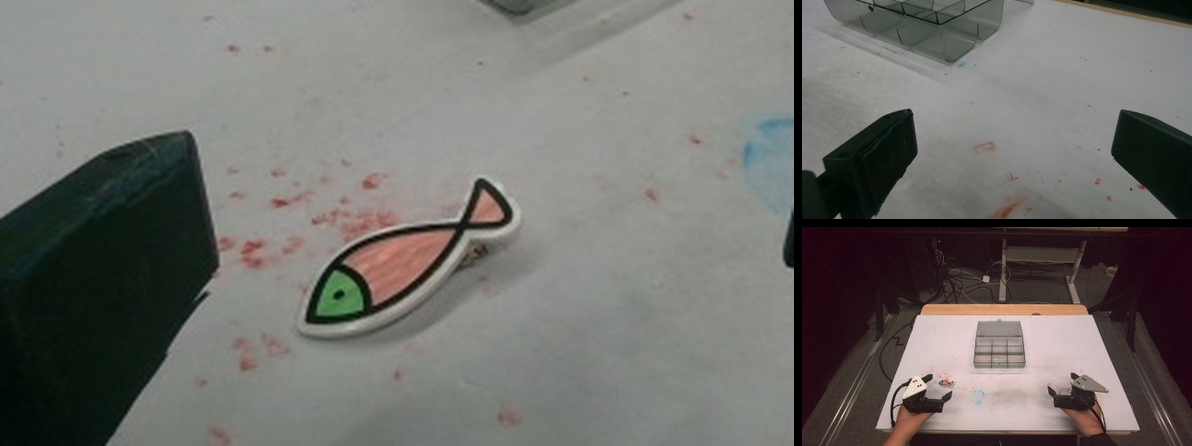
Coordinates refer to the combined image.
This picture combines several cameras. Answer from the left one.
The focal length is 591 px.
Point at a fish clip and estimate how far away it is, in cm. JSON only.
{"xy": [415, 261], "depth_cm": 13.8}
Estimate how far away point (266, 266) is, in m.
0.143
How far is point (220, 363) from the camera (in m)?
0.126
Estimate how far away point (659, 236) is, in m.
0.153
